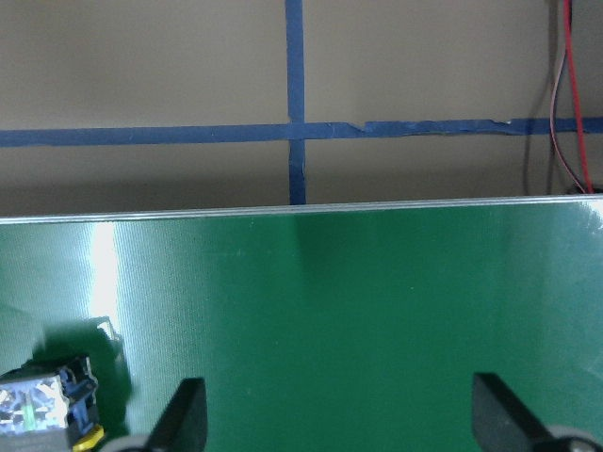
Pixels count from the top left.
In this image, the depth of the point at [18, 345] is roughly 212 mm.
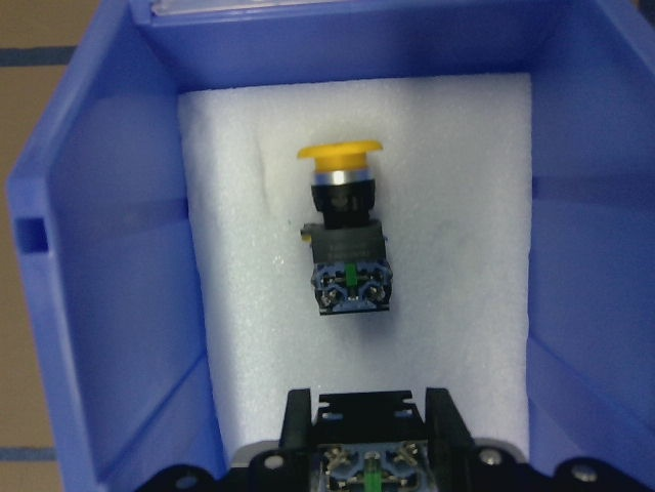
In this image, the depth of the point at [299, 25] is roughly 196 mm.
